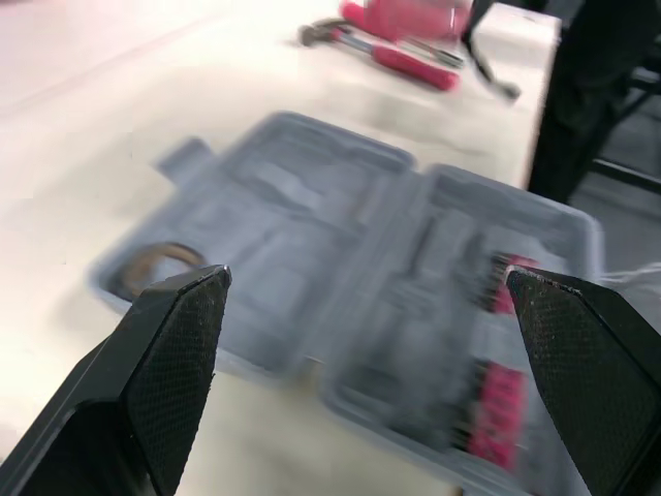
From the camera's point of view, which is nearer: the surface at (x=523, y=246) or the surface at (x=67, y=89)?
a. the surface at (x=523, y=246)
b. the surface at (x=67, y=89)
a

Depth estimate for the surface at (x=455, y=159), please.
a. 298.4 centimeters
b. 68.8 centimeters
c. 143.3 centimeters
d. 33.0 centimeters
d

Depth check: which is nearer the camera, the surface at (x=315, y=37) or the surface at (x=482, y=142)?
a. the surface at (x=315, y=37)
b. the surface at (x=482, y=142)
b

Work out how far the surface at (x=586, y=224) is from the camera's viewpoint.
a. 43.3 centimeters
b. 26.7 centimeters
b

What's the z-distance of the surface at (x=215, y=242) from the camera?
a. 12.2 centimeters
b. 23.6 centimeters
b

Checking: how far is the surface at (x=482, y=142) from the surface at (x=455, y=159)?
a. 4.5 centimeters
b. 1.2 centimeters
c. 3.0 centimeters
d. 1.9 centimeters
a

